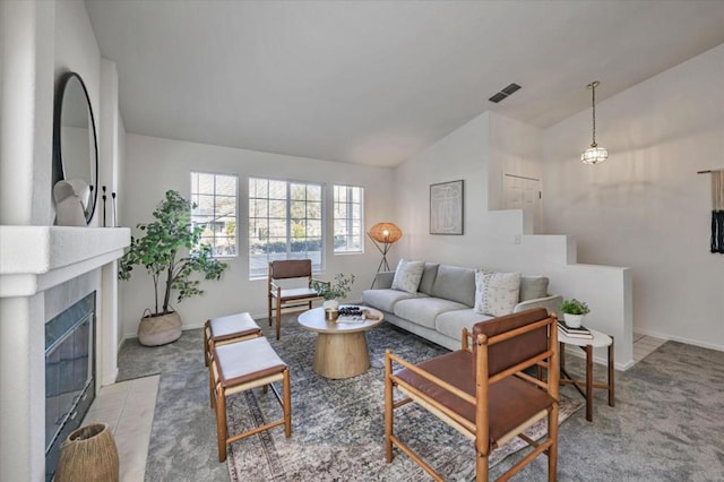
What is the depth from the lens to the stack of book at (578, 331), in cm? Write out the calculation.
Edge pixels: (558, 327), (592, 335)
Real size across the line of sight: about 26.9 cm
Apparent size = sqrt((592 - 558)^2 + (335 - 327)^2) = 35 px
Focal length: about 300 px
Depth = focal length * real size / apparent size = 300 * 26.9 / 35 = 230.6 cm
